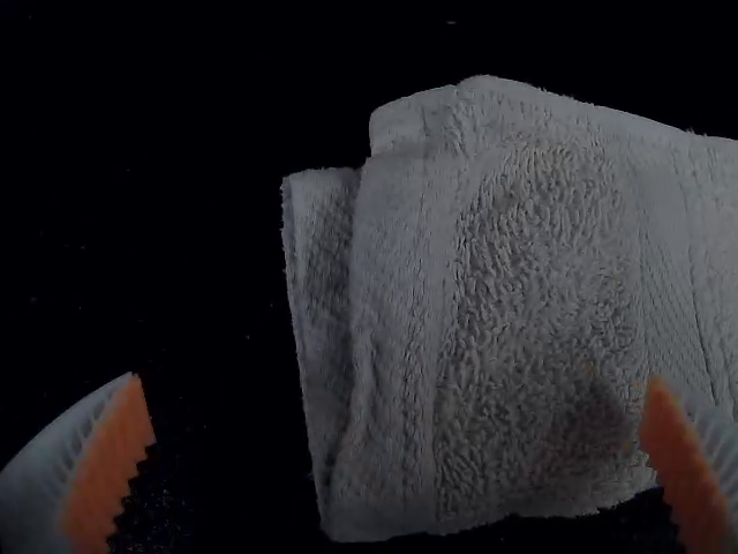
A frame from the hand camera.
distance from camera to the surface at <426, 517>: 11.5 centimeters
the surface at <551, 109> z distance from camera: 12.7 centimeters
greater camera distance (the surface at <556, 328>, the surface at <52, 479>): The surface at <556, 328>
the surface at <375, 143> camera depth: 12.5 centimeters
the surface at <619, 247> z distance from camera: 12.5 centimeters
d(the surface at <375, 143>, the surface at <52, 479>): 8.9 centimeters
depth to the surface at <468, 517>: 11.6 centimeters
